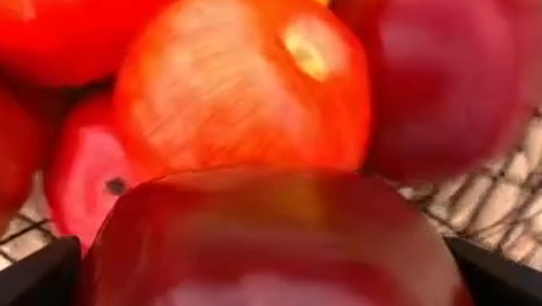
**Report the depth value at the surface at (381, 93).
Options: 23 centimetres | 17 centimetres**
17 centimetres

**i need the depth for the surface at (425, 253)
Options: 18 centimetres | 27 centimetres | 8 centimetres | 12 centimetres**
8 centimetres

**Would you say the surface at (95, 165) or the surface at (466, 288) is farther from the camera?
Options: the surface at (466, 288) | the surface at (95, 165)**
the surface at (95, 165)

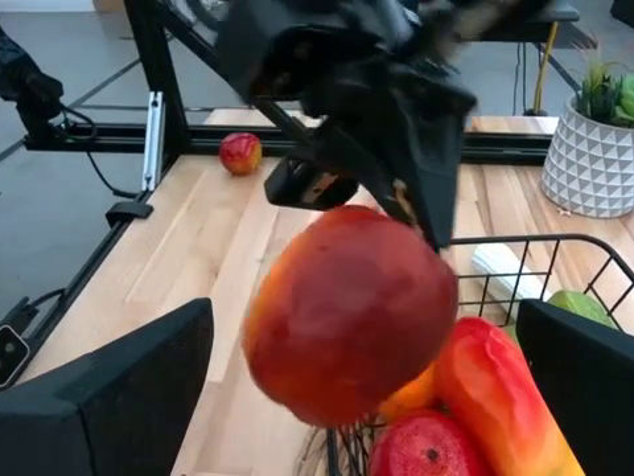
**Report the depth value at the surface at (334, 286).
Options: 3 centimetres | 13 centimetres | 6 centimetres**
13 centimetres

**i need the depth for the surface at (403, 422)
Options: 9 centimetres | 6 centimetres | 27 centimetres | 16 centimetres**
27 centimetres

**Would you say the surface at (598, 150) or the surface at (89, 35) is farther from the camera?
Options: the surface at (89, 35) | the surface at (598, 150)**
the surface at (89, 35)

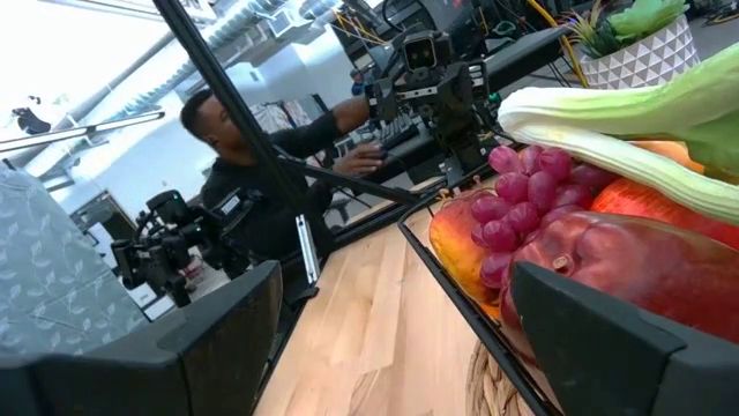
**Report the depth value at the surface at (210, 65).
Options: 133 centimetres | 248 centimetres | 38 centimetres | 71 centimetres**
71 centimetres

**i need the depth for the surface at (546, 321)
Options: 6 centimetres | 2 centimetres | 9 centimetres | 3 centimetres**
9 centimetres

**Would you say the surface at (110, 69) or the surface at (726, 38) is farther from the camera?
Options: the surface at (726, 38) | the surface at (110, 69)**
the surface at (110, 69)

